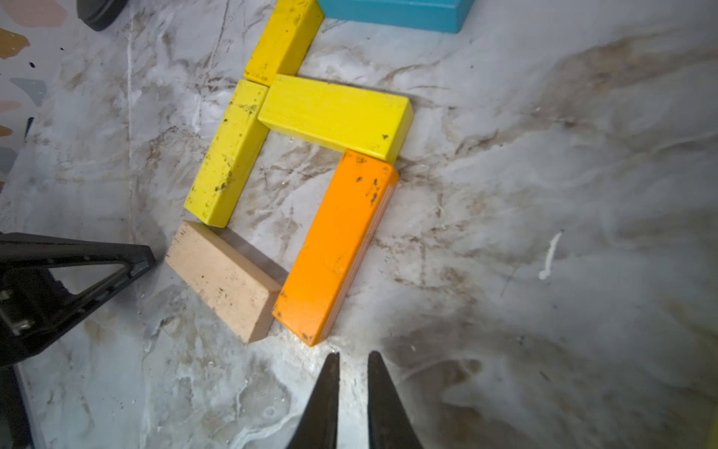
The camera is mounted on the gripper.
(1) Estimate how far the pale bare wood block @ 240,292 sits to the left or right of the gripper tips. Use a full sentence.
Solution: Taken left-right from the claw, the pale bare wood block @ 240,292 is located 0.063 metres left.
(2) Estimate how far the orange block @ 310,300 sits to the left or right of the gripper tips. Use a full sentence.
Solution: Taken left-right from the claw, the orange block @ 310,300 is located 0.021 metres left.
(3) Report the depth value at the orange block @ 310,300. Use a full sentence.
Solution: The orange block @ 310,300 is at a depth of 0.119 metres.
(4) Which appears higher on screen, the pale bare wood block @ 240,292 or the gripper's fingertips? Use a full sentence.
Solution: The pale bare wood block @ 240,292 is higher in the photo.
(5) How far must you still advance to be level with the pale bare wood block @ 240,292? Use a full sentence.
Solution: Measured along the approach axis, the fingertips are short of the pale bare wood block @ 240,292 by 0.043 metres.
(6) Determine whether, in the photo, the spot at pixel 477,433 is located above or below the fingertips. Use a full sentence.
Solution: The spot at pixel 477,433 appears below the fingertips in the photo.
